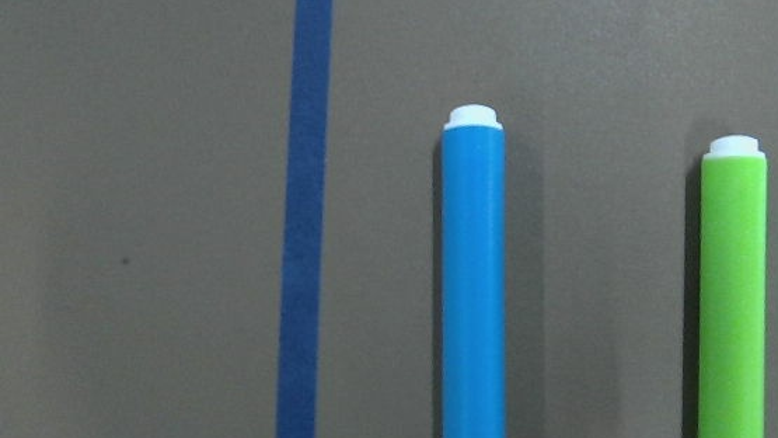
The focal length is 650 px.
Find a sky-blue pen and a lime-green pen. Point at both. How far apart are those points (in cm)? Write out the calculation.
Sky-blue pen: pixel (474, 326), depth ≈ 15.6 cm
Lime-green pen: pixel (733, 340), depth ≈ 15.7 cm
Gap across the image ≈ 6.3 cm
Depth gap = 15.7 - 15.6 = 0.1 cm
Total distance = √(gap across the image² + depth gap²) = √(6.3² + 0.1²) = 6.3 cm
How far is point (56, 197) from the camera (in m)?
0.169
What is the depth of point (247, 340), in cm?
16.7
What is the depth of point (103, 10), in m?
0.175
